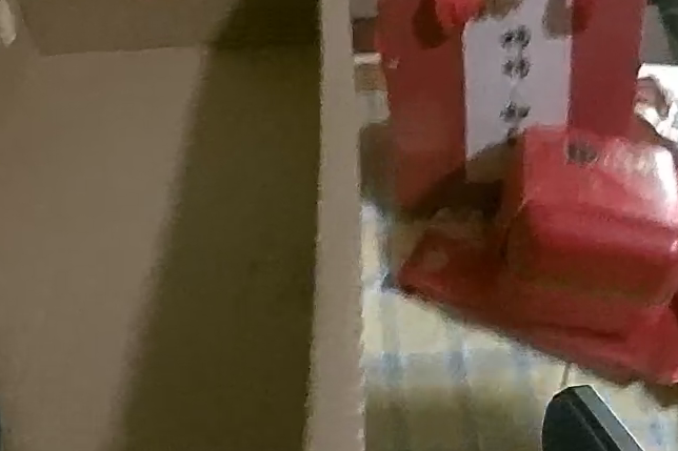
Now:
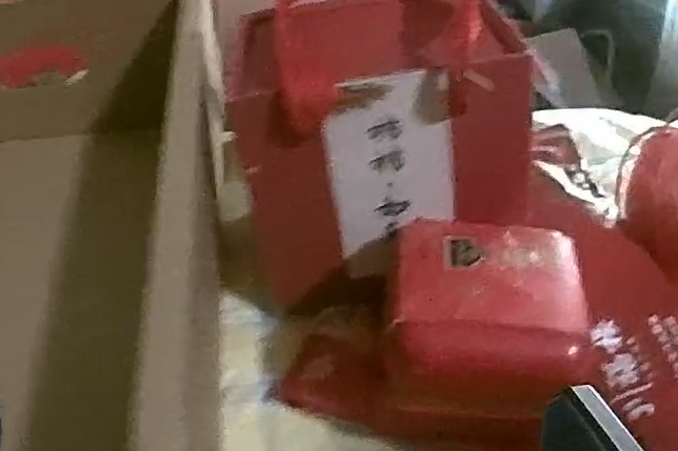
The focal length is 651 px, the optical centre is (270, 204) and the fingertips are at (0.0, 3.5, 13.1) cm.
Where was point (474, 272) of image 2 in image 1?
[590, 169]
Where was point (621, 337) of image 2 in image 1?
out of view
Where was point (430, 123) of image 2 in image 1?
[554, 36]
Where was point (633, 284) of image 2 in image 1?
out of view
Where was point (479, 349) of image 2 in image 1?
[595, 233]
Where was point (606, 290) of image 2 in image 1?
out of view
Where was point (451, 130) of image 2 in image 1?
[572, 45]
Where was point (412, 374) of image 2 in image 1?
[533, 251]
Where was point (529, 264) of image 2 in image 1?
[636, 170]
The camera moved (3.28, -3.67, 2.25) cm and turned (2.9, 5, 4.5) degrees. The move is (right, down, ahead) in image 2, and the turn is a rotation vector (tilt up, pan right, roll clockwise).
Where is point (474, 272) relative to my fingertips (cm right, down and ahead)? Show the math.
Match in image 1: (590, 169)
Lens distortion: too large to triangulate
Depth by eye ~ 23.7 cm
Right of the camera ~ 7.7 cm
Down from the camera ~ 2.6 cm
Offset = (right, down, depth) - fingertips = (7.7, 2.6, 23.7) - (0.0, 3.5, 13.1) = (7.7, -0.9, 10.6) cm
If I closed now, would that point be between the fingertips? no
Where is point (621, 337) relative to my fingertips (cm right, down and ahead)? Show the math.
Match in image 1: out of view, so can't triangulate
Depth by eye ~ 25.9 cm
Right of the camera ~ 15.9 cm
Down from the camera ~ 6.1 cm
Offset = (right, down, depth) - fingertips = (15.9, 6.1, 25.9) - (0.0, 3.5, 13.1) = (15.9, 2.6, 12.8) cm
If I closed now, would that point be between the fingertips? no
